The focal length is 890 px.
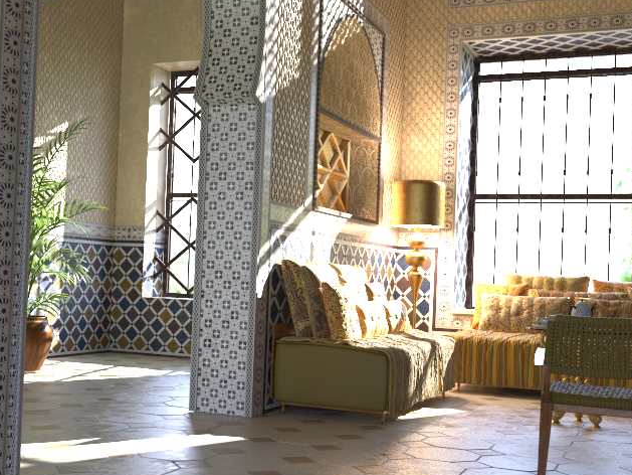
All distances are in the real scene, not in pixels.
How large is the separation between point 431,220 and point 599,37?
11.9 feet

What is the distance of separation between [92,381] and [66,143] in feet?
15.2

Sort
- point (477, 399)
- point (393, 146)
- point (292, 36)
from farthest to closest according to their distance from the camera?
point (393, 146) → point (477, 399) → point (292, 36)

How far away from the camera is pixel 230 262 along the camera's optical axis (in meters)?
8.87

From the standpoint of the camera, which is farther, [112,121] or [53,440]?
[112,121]

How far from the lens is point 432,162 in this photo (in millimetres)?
13327

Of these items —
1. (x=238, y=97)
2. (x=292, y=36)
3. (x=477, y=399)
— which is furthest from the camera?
(x=477, y=399)

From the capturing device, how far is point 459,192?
1337 cm

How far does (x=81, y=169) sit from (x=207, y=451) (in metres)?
8.52

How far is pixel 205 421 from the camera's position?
8381 mm

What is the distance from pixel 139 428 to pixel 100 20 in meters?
9.04

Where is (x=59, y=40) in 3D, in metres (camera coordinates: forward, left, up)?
(13.86, 4.01, 3.07)

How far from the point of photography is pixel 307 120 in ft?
32.8

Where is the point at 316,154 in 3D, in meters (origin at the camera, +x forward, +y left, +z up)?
(10.21, 0.00, 0.95)

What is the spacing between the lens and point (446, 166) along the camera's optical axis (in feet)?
43.4

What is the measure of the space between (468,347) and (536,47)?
190 inches

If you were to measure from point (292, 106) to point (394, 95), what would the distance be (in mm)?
3857

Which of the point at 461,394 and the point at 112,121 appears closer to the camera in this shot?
the point at 461,394

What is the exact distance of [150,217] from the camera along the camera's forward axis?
15.2 m

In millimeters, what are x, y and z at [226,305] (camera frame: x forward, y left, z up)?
(8851, 895, -679)

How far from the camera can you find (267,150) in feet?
29.5

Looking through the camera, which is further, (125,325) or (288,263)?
(125,325)

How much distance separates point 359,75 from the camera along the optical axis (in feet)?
38.0
